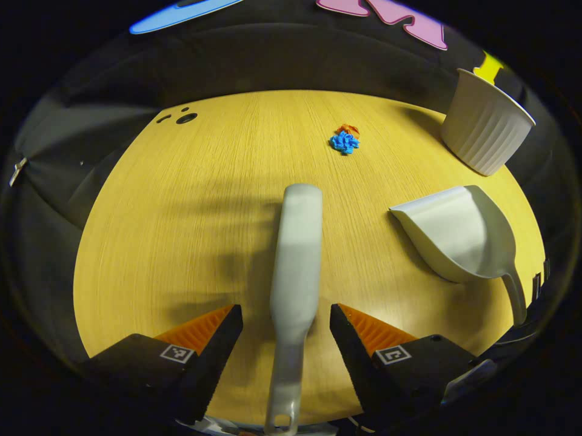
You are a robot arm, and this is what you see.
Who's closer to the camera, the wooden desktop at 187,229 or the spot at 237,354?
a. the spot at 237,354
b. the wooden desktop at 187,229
a. the spot at 237,354
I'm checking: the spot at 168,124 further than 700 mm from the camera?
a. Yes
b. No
b. No
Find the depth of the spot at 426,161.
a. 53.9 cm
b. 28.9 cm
b. 28.9 cm
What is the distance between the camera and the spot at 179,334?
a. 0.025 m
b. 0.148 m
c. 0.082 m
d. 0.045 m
c. 0.082 m
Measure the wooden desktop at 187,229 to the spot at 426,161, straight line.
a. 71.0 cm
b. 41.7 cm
b. 41.7 cm
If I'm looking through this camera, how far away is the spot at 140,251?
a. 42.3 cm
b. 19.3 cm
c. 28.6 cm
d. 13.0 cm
b. 19.3 cm
